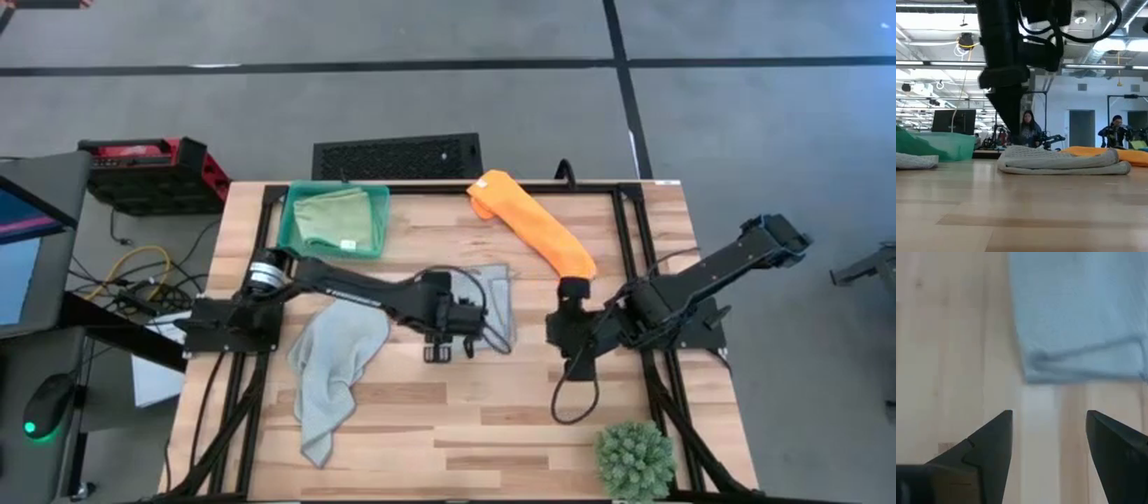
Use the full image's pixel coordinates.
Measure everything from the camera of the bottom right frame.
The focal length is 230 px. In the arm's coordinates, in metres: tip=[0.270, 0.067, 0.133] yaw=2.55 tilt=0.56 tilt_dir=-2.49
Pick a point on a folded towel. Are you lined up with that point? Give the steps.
Folded towel: pixel (1088, 315)
Spot straight below the gripper: (1012, 417)
Gap right in the image ≈ 0.099 m
Gap up in the image ≈ 0.133 m
Image right, in the arm's axes = (cos(yaw), sin(yaw)) = (cos(2.55), sin(2.55)) = (-0.830, 0.558)
Image up, in the arm's axes = (-sin(yaw), cos(yaw)) = (-0.558, -0.830)
Move = gap right · image right + gap up · image up = 0.099 · (-0.830, 0.558) + 0.133 · (-0.558, -0.830) = (-0.156, -0.055) m
New position = tip + move = (0.270, 0.067) + (-0.156, -0.055) = (0.114, 0.012) m
Distance to move = √((-0.156)² + (-0.055)²) = 0.165 m
Lined up (within 0.02 m)? 0.165 ≥ 0.02, so no
